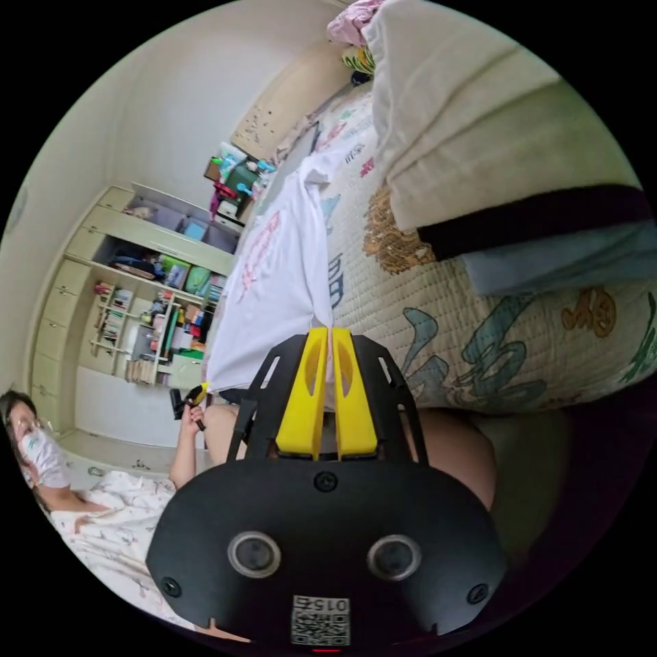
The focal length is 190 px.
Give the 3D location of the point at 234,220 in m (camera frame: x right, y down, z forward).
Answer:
(-1.678, -2.018, 2.836)

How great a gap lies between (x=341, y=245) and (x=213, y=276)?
4.197 m

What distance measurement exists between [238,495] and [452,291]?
0.814ft

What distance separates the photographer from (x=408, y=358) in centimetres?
23.5

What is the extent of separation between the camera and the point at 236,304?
81.9 centimetres

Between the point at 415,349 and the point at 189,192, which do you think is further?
the point at 189,192

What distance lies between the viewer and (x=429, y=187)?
108 millimetres

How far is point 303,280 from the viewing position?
423 millimetres

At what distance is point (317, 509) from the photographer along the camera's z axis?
0.038 metres

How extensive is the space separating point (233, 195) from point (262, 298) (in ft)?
10.499

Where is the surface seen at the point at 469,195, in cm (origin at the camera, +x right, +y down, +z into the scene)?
(9.5, -9.4, 8.9)

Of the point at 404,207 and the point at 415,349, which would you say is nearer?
the point at 404,207

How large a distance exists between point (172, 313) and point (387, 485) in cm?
433.9

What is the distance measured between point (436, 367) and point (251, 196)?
3.321 metres

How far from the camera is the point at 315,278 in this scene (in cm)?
39.4

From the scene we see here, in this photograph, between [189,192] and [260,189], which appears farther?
[189,192]

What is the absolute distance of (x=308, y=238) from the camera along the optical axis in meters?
0.458

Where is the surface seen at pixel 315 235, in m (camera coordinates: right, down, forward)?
(-0.035, -0.253, 0.451)

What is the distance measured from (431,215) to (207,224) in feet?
16.619

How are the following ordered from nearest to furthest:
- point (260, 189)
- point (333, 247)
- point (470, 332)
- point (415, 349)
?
point (470, 332)
point (415, 349)
point (333, 247)
point (260, 189)

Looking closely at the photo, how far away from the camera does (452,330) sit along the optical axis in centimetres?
19.4

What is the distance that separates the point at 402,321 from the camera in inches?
9.38

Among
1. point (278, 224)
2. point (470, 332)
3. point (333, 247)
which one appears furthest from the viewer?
point (278, 224)
